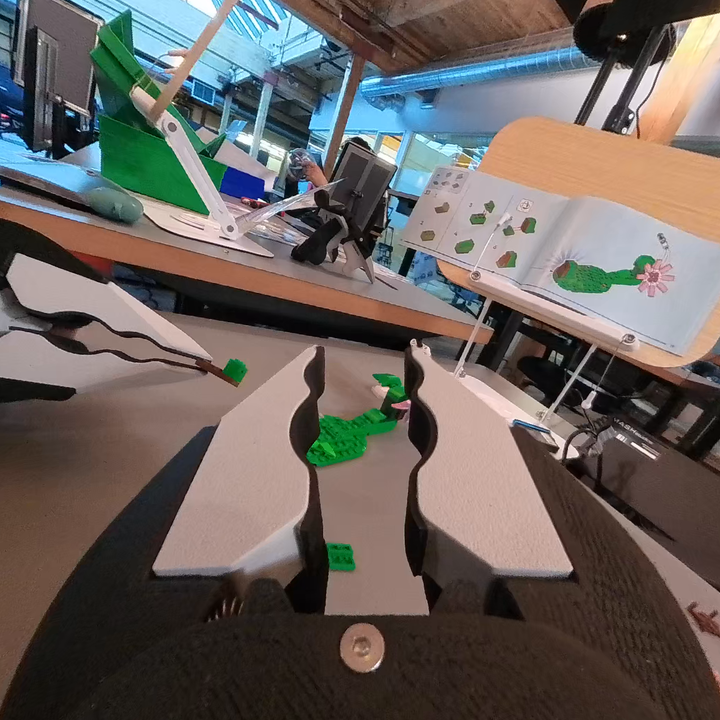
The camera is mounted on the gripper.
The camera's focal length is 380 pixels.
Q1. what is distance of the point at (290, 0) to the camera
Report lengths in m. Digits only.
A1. 5.13

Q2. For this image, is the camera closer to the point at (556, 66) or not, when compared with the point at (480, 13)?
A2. yes

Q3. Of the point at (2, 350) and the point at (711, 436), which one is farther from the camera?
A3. point at (711, 436)

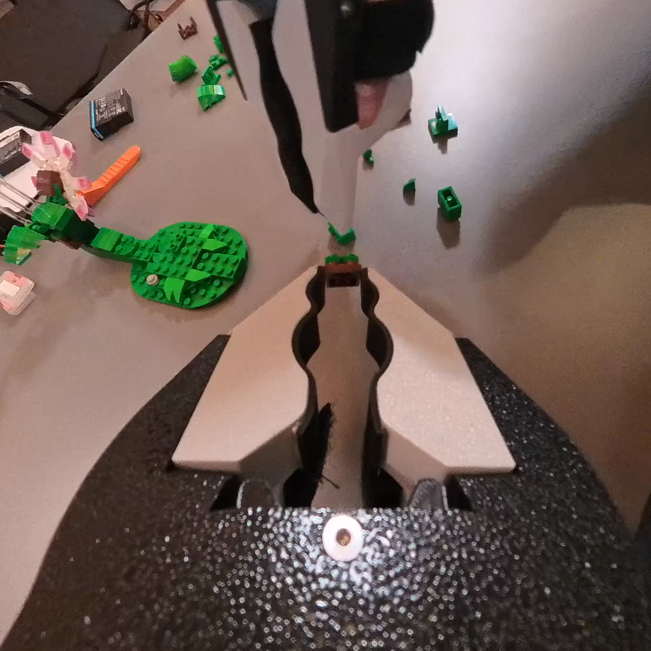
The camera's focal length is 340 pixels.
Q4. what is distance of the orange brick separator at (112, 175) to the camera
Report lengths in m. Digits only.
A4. 0.30

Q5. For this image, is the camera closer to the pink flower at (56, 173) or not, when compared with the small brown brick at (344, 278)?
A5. no

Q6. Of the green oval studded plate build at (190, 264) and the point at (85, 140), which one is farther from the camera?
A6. point at (85, 140)

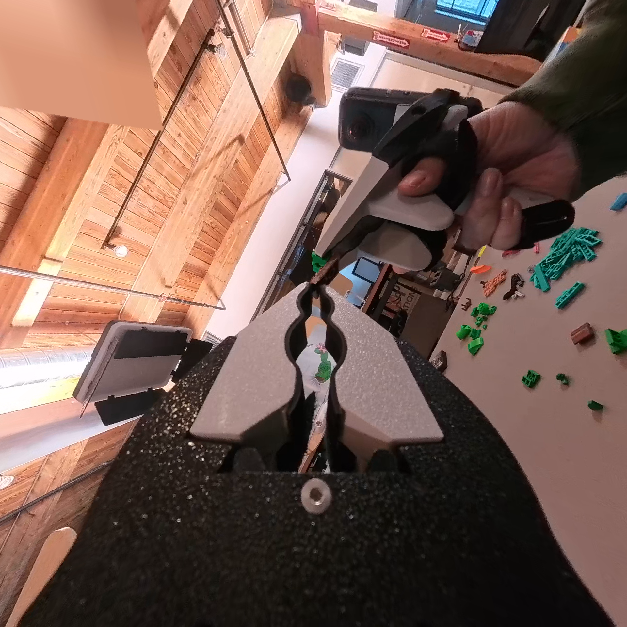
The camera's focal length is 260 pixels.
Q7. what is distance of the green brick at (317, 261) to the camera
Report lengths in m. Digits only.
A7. 0.16

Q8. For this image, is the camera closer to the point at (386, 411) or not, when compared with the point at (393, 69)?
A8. yes

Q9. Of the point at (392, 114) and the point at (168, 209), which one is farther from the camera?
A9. point at (168, 209)

